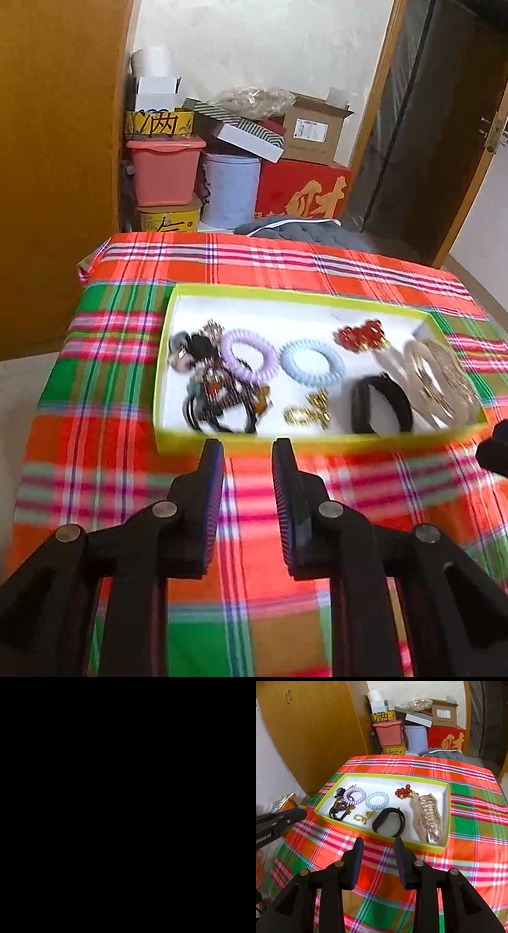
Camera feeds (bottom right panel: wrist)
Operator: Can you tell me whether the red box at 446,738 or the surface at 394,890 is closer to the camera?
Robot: Comparing the red box at 446,738 and the surface at 394,890, the smaller distance from the camera belongs to the surface at 394,890.
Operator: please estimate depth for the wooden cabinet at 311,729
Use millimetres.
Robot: The range from the camera to the wooden cabinet at 311,729 is 569 mm.
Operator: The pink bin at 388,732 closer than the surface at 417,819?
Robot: No.
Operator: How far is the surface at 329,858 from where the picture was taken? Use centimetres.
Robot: Along the camera's viewing axis, the surface at 329,858 is 20.0 cm out.
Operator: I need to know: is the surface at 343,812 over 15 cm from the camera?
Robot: Yes.
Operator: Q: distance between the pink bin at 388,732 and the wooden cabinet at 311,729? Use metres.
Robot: From the pink bin at 388,732 to the wooden cabinet at 311,729 it is 0.570 m.
